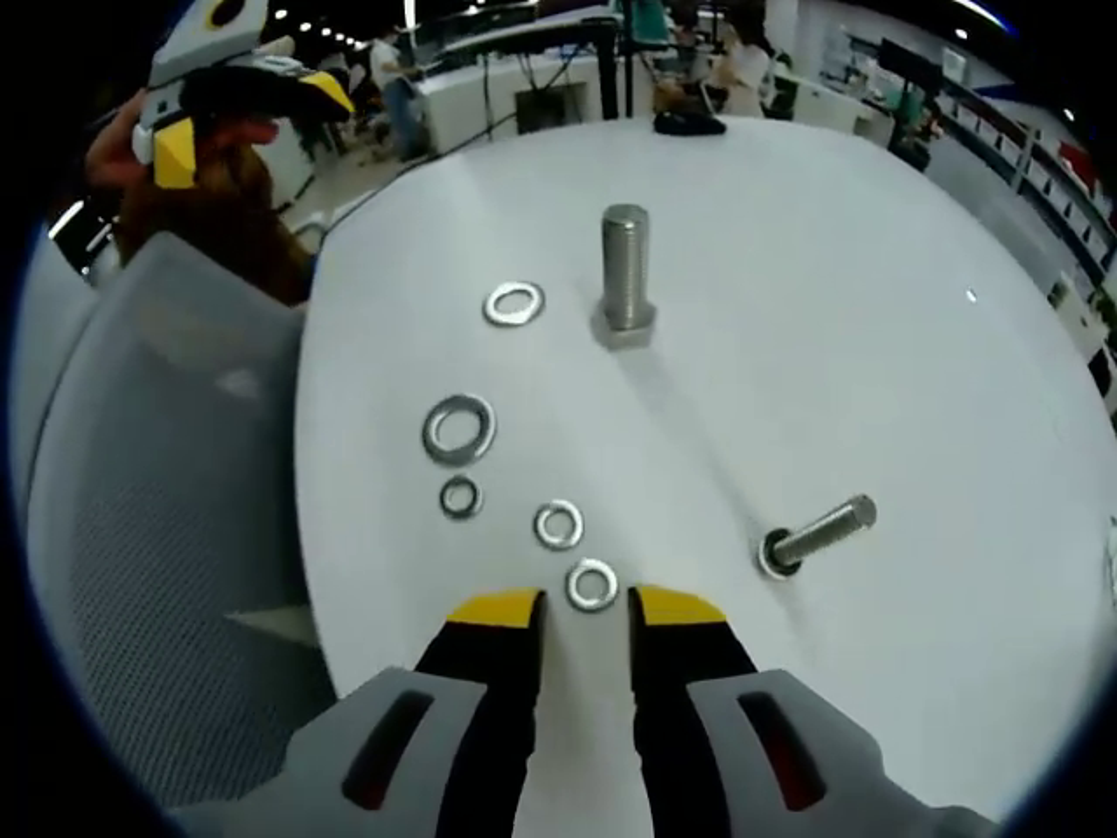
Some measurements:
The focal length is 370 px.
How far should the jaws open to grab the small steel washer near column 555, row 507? Something like 1.9 centimetres.
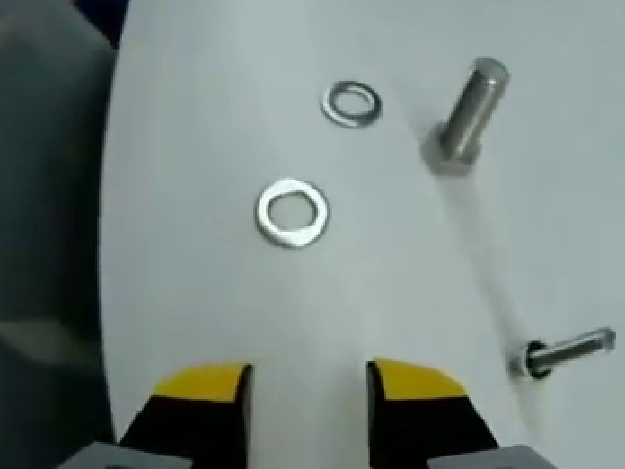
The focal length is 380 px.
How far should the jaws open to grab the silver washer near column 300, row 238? Something like 3.6 centimetres.
